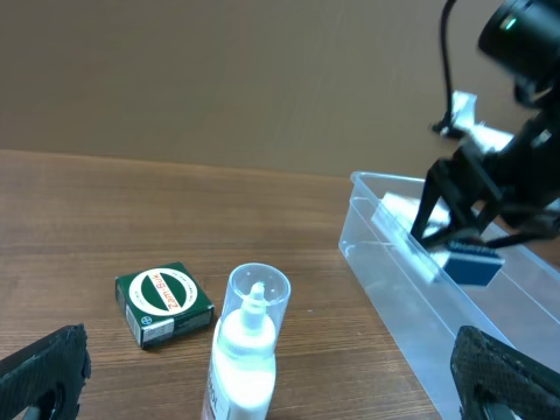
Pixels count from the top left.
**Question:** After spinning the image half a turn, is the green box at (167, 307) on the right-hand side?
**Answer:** Yes

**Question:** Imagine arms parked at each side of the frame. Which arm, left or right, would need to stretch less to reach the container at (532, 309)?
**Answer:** Right

